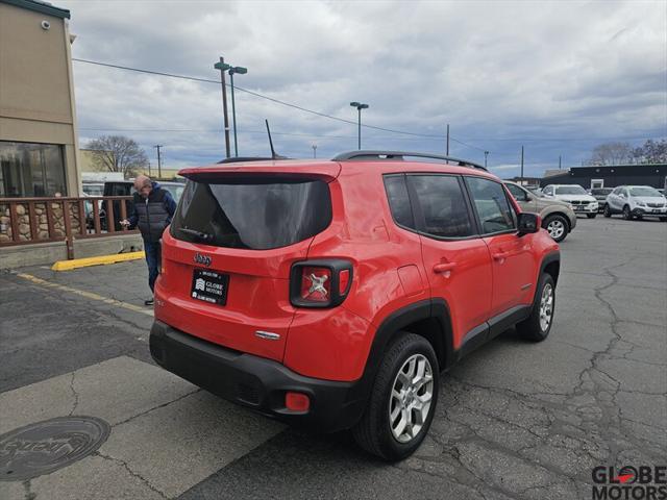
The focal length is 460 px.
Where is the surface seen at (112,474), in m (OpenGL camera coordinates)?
(-1.25, -1.27, -2.61)

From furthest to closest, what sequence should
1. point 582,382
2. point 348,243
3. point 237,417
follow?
point 582,382
point 237,417
point 348,243

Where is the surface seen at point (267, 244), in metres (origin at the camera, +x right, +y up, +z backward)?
(-0.36, 0.03, -2.51)

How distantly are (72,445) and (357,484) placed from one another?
5.98ft

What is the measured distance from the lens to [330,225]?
2473mm

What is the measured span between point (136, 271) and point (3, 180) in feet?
19.4

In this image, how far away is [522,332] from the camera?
4844 millimetres

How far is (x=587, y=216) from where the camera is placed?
75.7 feet

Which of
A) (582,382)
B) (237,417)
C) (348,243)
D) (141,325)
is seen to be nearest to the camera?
(348,243)

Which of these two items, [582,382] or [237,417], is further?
[582,382]

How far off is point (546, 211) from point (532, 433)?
11820 millimetres

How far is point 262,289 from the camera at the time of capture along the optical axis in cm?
246

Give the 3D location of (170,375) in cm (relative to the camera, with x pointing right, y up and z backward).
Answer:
(-139, -107, -393)

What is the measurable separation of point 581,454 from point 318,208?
2.23 metres

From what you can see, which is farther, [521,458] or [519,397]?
[519,397]

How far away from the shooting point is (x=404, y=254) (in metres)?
2.73

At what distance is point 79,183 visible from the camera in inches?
515

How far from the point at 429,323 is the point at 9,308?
5.84m

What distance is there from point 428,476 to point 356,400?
674 mm

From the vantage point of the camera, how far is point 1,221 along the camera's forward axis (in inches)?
376

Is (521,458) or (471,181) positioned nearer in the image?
(521,458)

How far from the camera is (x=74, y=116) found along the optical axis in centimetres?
1284

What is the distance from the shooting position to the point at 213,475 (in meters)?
2.61
